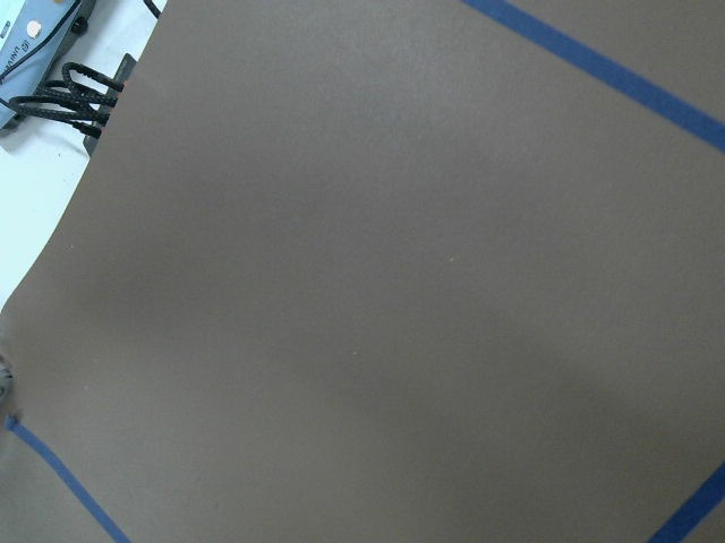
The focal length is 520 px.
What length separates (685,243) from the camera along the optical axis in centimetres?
23.7

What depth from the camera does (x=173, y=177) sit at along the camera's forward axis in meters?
0.34

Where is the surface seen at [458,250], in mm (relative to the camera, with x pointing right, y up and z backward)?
(50, 10, -273)

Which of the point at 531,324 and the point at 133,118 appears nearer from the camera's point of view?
the point at 531,324

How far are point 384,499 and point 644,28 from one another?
0.27 metres

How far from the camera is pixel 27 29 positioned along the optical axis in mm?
466

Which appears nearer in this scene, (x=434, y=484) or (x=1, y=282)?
(x=434, y=484)

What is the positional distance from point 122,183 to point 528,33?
10.53 inches

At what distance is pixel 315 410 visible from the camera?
304 mm

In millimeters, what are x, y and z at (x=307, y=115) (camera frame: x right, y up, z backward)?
(-32, 89, -303)

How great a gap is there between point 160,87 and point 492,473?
30.7 centimetres

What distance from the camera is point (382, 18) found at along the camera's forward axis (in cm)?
28.6

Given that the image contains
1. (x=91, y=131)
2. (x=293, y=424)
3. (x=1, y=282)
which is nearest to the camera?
(x=293, y=424)

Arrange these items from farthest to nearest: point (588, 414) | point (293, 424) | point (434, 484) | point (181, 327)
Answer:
point (181, 327) → point (293, 424) → point (434, 484) → point (588, 414)

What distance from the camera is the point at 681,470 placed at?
0.24 meters

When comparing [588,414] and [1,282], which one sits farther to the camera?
[1,282]

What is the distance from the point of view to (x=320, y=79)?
299 mm

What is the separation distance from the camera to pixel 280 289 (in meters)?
0.31

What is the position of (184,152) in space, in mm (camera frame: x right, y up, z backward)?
(-114, 75, -334)

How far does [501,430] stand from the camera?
26.7 centimetres

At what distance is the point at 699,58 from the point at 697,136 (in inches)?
1.38

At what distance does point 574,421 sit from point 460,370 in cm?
6.0

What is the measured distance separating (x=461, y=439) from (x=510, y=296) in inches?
3.13
